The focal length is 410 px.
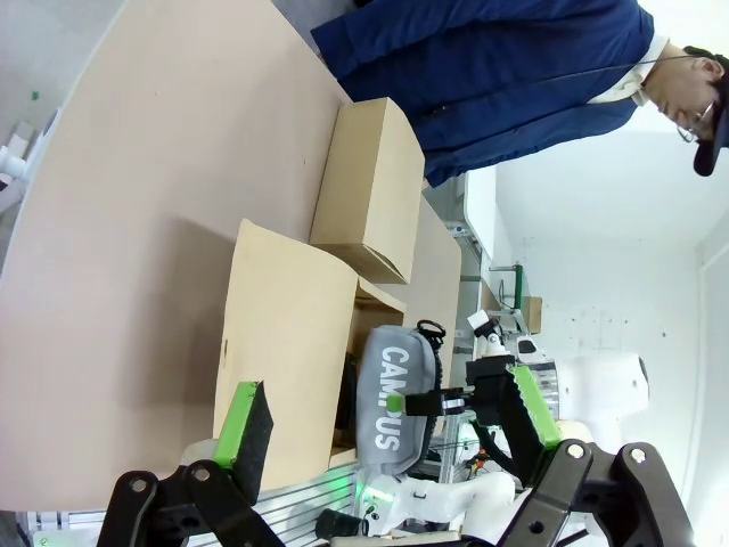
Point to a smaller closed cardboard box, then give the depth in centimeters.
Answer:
(369, 189), 53.9 centimeters

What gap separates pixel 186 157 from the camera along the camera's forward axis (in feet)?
1.22

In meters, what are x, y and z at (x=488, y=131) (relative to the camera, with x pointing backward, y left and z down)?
(-0.875, -0.282, -0.338)

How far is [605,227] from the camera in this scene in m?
3.14

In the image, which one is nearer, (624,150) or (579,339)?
(624,150)

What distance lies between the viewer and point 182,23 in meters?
0.34

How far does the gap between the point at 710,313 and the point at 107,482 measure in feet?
13.17

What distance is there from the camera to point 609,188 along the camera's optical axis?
8.808ft

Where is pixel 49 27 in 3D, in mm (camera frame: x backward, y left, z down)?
(-779, 920, -735)

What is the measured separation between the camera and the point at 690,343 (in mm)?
2751

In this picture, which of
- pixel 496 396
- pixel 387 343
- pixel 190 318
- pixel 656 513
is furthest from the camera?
pixel 387 343

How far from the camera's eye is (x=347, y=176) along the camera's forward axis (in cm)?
56.2

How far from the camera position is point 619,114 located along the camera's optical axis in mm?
767

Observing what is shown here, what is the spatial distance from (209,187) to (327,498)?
77.8cm

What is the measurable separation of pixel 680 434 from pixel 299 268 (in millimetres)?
3715

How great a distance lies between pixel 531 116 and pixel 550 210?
2.62m

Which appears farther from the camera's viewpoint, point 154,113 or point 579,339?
point 579,339

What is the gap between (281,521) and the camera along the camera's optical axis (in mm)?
727
